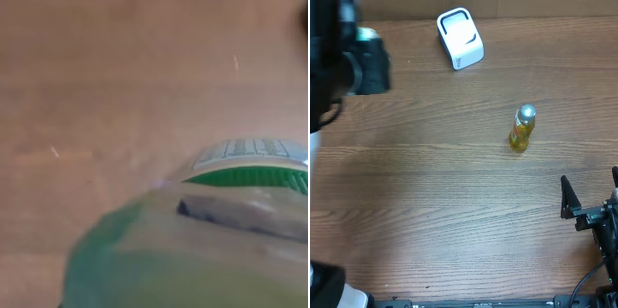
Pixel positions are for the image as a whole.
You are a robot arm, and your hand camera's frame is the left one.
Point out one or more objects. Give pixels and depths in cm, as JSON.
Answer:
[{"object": "bench", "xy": [102, 85], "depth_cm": 54.7}]

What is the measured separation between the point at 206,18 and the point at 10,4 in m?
0.244

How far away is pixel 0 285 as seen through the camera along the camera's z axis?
50.0 cm

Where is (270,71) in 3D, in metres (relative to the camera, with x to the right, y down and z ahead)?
(0.145, -0.104, 0.520)

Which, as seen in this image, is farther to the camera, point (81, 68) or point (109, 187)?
point (81, 68)

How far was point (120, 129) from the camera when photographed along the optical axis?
0.528m

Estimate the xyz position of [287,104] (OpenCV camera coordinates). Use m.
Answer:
(0.163, -0.062, 0.505)

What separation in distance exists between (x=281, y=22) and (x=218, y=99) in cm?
13.5

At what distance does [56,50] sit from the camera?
0.568 metres

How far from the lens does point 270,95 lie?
511 millimetres

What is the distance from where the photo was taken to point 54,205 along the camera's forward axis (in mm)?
515

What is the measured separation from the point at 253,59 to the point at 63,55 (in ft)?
0.764

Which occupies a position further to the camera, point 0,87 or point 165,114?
point 0,87

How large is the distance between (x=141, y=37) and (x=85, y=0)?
8.7cm

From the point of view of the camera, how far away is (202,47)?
0.541 meters

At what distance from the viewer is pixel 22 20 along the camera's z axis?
1.922 ft

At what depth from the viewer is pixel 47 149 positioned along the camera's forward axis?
0.534 m

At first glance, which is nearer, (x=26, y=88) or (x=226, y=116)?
(x=226, y=116)
